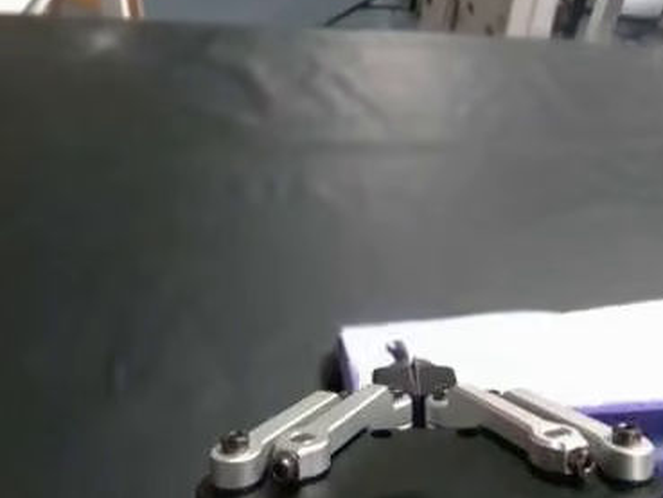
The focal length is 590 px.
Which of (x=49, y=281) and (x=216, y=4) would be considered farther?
(x=216, y=4)

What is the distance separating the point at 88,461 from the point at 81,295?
9.6 cm

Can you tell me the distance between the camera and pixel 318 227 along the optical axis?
14.75 inches

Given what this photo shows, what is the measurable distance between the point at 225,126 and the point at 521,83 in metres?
0.270

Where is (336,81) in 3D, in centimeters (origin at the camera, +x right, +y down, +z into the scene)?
(0.6, -14.2, 50.2)

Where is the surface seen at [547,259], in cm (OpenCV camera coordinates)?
(13.7, 0.7, 36.3)

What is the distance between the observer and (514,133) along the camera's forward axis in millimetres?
461

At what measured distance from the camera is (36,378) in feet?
0.965

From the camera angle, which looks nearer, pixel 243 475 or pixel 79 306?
pixel 243 475

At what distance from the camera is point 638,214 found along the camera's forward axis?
0.398m

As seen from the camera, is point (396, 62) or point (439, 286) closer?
point (439, 286)

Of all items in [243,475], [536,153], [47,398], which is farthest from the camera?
[536,153]

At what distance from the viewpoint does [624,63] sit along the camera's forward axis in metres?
0.561

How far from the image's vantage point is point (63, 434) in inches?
10.83

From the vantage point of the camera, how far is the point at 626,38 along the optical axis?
8.132ft

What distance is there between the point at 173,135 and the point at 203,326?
0.177 meters

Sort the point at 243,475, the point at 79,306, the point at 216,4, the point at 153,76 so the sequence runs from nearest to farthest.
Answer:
the point at 243,475 < the point at 79,306 < the point at 153,76 < the point at 216,4

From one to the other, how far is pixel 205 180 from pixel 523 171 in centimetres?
22.8

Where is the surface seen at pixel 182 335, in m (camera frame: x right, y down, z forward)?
(-0.076, 0.044, 0.314)

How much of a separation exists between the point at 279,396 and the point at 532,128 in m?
0.311

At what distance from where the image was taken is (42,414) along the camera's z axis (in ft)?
0.924

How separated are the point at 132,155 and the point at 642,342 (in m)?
0.344

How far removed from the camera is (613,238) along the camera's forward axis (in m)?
0.380
